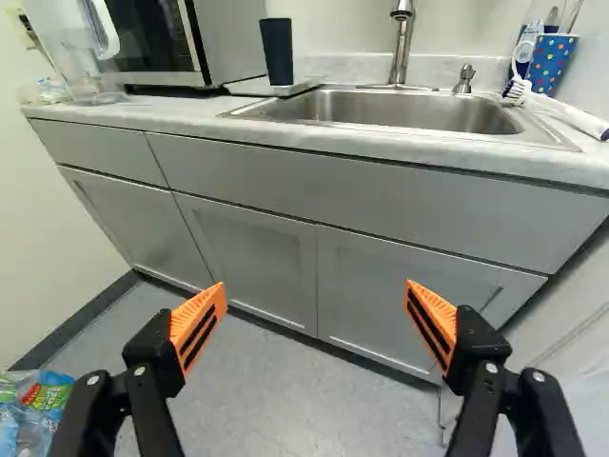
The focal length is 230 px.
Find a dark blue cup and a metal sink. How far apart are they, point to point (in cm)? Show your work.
Dark blue cup: at (278, 51), depth ≈ 61.5 cm
Metal sink: at (399, 111), depth ≈ 72.6 cm
Difference across the image ≈ 38.5 cm
Depth difference = 72.6 − 61.5 = 11.1 cm
Total distance = √(difference across the image² + depth difference²) = √(38.5² + 11.1²) = 40.1 cm
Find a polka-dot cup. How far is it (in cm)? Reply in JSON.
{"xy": [551, 65], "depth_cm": 52.6}
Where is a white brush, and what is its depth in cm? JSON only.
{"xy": [568, 114], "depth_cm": 40.6}
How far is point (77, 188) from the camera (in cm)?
86.0
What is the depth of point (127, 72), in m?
0.69
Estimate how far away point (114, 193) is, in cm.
78.6
